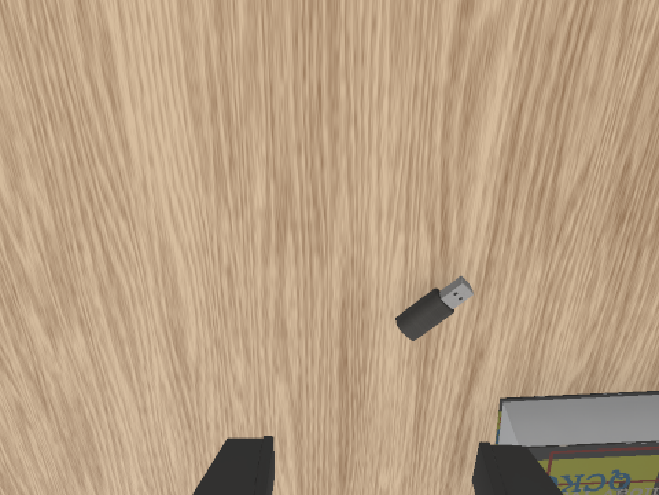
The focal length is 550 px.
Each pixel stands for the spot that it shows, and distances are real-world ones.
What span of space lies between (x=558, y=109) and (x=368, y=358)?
13.9 centimetres

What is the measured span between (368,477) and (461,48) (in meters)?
0.232

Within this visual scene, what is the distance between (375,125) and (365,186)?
25 millimetres

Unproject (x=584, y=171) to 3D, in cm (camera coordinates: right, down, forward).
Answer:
(10.1, -3.0, 21.9)

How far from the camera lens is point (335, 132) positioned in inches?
8.35

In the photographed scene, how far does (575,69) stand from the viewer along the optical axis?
7.86 inches

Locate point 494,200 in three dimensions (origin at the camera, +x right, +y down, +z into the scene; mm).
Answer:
(68, -19, 225)

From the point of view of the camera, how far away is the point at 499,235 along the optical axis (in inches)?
9.20

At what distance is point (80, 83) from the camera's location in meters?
0.204

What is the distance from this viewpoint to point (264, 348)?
0.265 metres

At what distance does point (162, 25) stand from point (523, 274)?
0.578 ft

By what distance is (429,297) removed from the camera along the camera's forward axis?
24.2 centimetres

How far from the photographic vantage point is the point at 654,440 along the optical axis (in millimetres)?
253

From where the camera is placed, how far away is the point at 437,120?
20.9 centimetres
